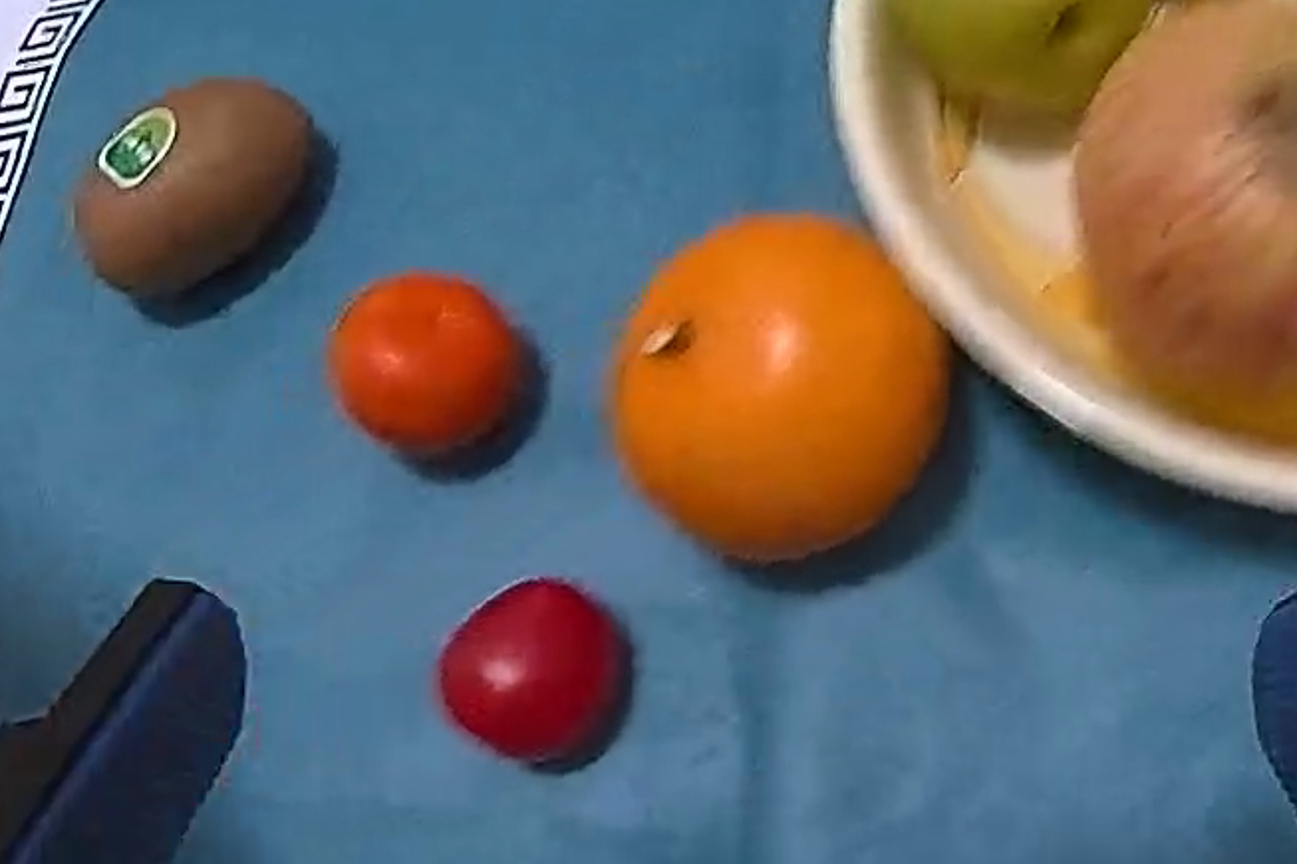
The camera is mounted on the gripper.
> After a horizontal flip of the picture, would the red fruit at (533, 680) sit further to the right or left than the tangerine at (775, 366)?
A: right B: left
A
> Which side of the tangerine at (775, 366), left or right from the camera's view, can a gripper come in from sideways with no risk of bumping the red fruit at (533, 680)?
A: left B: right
B
